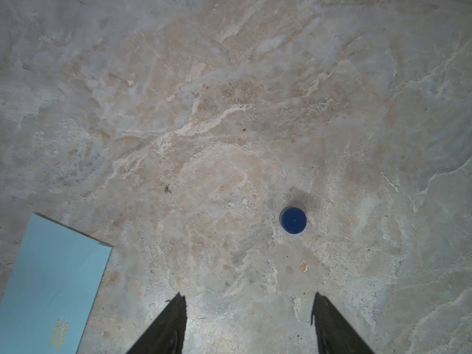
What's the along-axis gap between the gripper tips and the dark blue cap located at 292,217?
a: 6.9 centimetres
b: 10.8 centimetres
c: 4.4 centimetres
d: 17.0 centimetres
b: 10.8 centimetres
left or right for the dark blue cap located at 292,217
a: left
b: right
b: right
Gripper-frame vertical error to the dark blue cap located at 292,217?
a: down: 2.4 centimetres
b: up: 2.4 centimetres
a: down: 2.4 centimetres
